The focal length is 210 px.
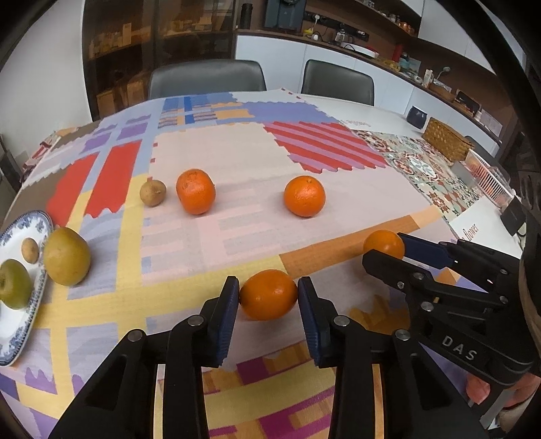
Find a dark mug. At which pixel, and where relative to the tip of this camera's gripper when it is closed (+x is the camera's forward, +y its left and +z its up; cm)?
(416, 116), offset (48.4, -62.9, 51.4)

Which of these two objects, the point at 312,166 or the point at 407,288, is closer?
the point at 407,288

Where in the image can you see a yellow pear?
[66,256]

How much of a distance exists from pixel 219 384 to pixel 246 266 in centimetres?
9.0

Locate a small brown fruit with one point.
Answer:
(29, 249)

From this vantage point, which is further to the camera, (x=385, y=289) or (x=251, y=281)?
(x=385, y=289)

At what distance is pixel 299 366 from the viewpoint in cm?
11.4

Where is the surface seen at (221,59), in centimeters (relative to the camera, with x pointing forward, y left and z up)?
(48.1, 14.6, 53.7)

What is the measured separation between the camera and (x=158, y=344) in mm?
66

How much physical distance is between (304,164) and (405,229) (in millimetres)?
154

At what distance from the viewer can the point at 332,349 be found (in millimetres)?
68

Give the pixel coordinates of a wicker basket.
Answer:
[446, 138]

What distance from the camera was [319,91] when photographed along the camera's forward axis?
706mm

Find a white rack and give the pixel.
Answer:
(490, 179)

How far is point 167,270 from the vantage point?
0.480 feet

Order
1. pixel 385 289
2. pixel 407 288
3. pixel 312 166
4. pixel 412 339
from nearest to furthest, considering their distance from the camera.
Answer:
pixel 412 339 → pixel 407 288 → pixel 385 289 → pixel 312 166

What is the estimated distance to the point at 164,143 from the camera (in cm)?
27.1

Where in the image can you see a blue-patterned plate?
(20, 337)

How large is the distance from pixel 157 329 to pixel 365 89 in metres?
1.066

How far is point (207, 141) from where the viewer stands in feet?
0.926

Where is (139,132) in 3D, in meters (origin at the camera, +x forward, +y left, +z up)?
(0.301, 0.238, 0.181)

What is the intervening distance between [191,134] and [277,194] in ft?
0.632

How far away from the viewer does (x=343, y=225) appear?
0.200 m
